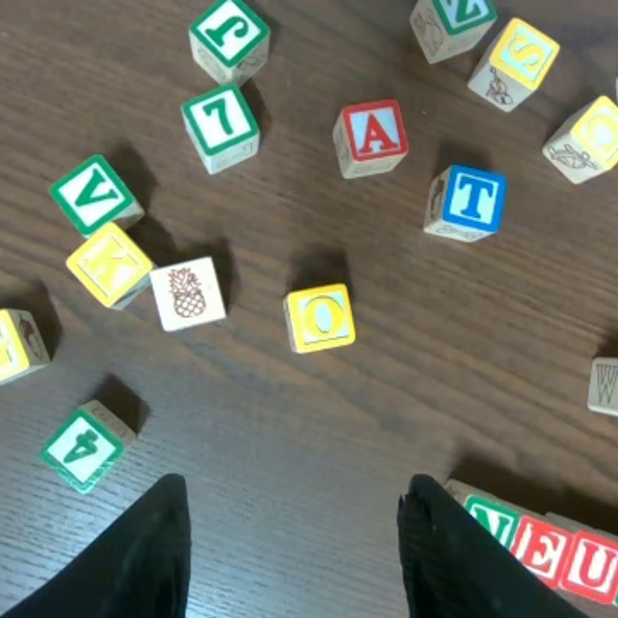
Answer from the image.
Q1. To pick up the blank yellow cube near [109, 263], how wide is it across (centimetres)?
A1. ~3.4 cm

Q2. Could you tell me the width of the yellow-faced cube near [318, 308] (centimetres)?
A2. ~3.0 cm

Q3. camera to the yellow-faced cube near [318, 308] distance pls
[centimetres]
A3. ~27.2 cm

